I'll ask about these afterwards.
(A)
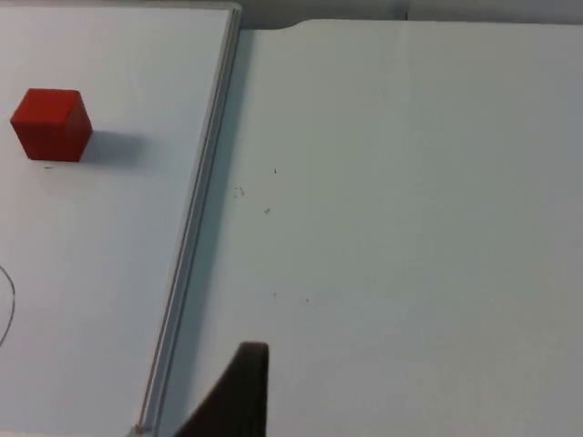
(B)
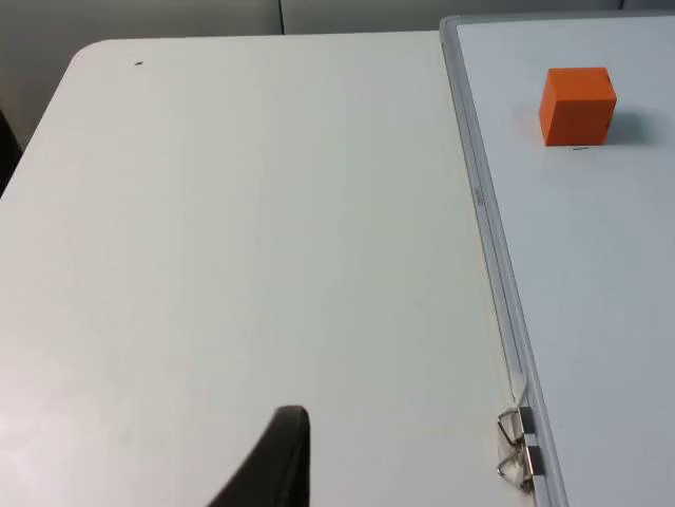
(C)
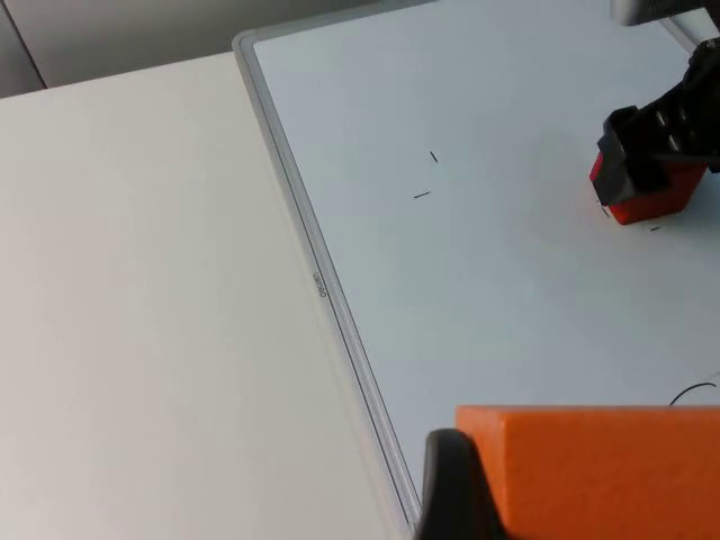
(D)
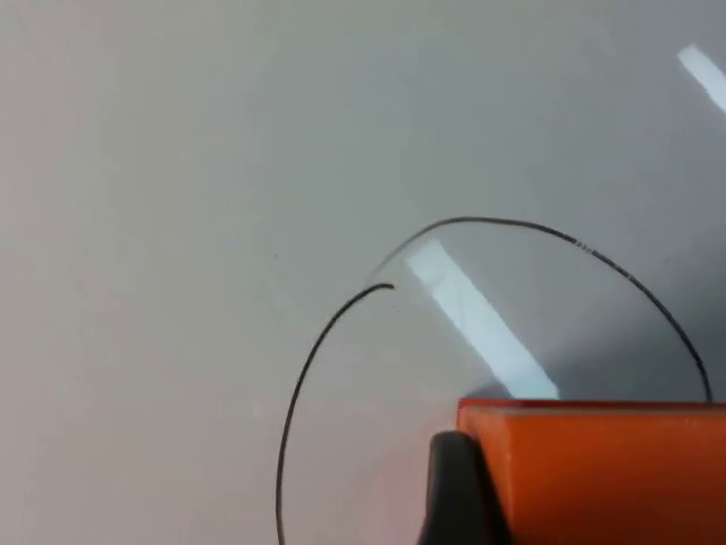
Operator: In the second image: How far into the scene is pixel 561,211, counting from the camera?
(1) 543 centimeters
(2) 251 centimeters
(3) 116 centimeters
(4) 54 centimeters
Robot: (4) 54 centimeters
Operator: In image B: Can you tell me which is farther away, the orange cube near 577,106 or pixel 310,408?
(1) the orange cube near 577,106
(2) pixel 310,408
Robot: (1) the orange cube near 577,106
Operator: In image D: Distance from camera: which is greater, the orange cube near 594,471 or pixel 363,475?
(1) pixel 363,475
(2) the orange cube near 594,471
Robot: (1) pixel 363,475
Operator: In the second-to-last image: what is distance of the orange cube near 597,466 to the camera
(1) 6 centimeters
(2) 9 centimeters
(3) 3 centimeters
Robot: (2) 9 centimeters
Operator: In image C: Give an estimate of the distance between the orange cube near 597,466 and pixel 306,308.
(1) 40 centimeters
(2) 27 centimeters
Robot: (1) 40 centimeters
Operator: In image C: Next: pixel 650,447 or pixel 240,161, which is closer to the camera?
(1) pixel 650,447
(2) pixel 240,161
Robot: (1) pixel 650,447
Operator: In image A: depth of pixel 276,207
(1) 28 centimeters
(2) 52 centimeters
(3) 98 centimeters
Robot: (2) 52 centimeters
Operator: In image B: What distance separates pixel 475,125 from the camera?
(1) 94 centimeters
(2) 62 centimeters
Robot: (2) 62 centimeters
